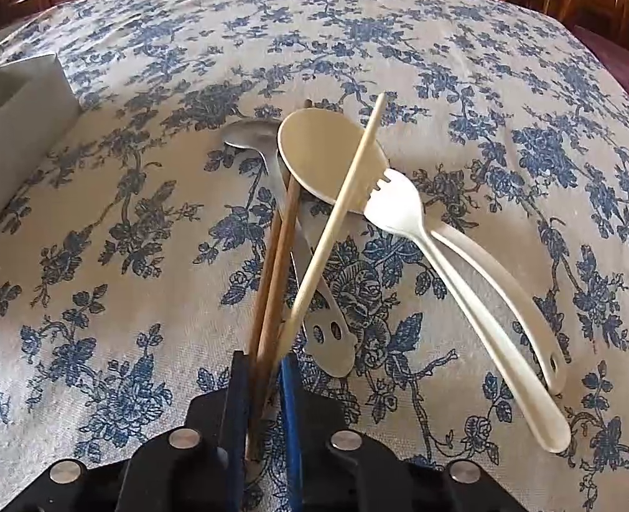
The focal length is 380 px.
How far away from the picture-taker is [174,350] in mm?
137

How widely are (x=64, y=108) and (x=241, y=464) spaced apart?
274mm

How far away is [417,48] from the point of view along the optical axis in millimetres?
304

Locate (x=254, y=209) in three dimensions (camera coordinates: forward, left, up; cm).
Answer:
(18.1, 2.8, 2.2)

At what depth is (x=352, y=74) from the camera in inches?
10.48

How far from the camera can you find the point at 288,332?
0.139 meters

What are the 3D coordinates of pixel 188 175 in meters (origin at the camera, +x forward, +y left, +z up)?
(0.195, 0.066, 0.043)

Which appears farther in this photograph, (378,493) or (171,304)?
(171,304)

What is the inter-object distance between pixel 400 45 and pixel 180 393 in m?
0.329

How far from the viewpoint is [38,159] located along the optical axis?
21.0 centimetres

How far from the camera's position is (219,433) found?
80 mm

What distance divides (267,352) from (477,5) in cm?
55.9

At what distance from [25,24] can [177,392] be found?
816 mm

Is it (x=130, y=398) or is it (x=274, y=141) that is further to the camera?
(x=274, y=141)

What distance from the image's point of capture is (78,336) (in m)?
0.139

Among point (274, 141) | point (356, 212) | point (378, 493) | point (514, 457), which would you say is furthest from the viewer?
point (274, 141)

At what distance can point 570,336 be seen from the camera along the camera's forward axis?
14.3 cm

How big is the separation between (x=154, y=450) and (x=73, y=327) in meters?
0.102

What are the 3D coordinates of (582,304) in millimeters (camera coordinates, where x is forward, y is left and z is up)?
(153, -132, -21)

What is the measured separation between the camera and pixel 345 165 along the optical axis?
176 millimetres

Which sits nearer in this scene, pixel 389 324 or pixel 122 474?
pixel 122 474

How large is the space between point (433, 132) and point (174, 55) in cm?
23.7

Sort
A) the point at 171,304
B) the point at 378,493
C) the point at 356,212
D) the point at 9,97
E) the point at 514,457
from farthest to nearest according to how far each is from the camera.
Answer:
the point at 9,97 → the point at 356,212 → the point at 171,304 → the point at 514,457 → the point at 378,493
